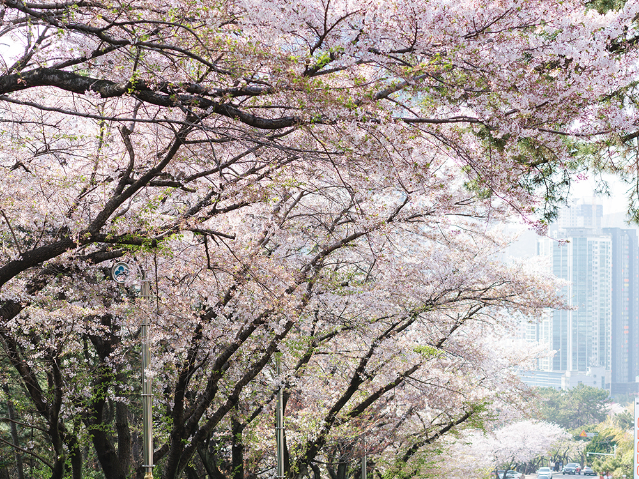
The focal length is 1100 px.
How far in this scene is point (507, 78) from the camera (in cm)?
994

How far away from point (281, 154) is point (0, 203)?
595cm

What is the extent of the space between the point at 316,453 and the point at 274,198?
64.2 ft

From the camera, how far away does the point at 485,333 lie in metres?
41.7

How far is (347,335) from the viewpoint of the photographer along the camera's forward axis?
32.1 m

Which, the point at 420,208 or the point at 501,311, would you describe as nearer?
the point at 420,208

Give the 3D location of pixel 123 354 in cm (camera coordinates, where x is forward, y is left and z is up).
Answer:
(2397, 425, -250)

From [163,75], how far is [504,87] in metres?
3.99

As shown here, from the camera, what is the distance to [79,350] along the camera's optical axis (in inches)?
1113

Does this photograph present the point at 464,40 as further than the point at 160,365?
No

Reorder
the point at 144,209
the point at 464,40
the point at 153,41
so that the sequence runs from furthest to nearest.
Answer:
the point at 144,209
the point at 153,41
the point at 464,40

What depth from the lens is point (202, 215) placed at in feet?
56.6

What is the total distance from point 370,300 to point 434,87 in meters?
17.4

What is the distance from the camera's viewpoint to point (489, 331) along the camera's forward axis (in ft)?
144

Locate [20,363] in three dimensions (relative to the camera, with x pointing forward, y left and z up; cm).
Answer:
(2314, 622, -259)

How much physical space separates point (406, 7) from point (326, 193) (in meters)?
9.26

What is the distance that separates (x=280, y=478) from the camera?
30178mm

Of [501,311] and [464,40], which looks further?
[501,311]

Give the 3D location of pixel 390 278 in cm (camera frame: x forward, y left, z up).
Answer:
(2825, -182, -100)

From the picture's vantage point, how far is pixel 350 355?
32.6 meters

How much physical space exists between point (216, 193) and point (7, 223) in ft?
13.4

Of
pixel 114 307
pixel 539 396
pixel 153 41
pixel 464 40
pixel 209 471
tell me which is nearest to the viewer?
pixel 464 40

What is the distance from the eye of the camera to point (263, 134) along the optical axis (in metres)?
12.8
